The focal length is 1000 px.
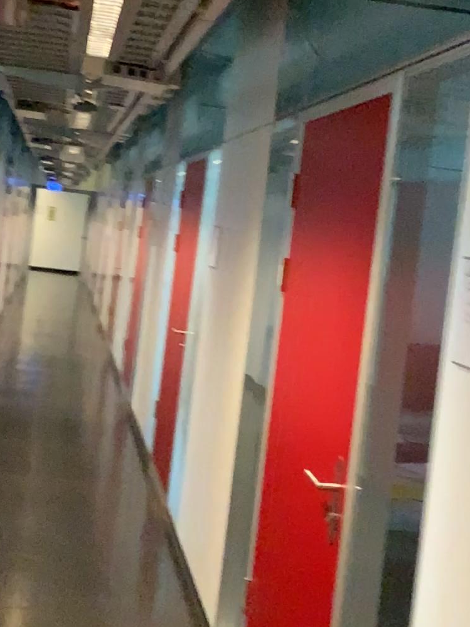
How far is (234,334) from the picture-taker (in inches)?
165

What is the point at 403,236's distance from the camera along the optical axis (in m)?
2.54

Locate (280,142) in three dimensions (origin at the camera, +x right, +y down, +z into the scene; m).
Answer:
(0.18, -0.68, 3.96)

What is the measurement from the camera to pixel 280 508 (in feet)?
9.93

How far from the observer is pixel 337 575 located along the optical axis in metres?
2.59

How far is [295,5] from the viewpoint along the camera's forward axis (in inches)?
165

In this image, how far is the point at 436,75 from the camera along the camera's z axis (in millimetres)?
2229

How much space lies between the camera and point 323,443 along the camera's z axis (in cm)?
280

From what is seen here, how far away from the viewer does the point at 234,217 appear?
4394mm

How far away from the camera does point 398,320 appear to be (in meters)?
2.55
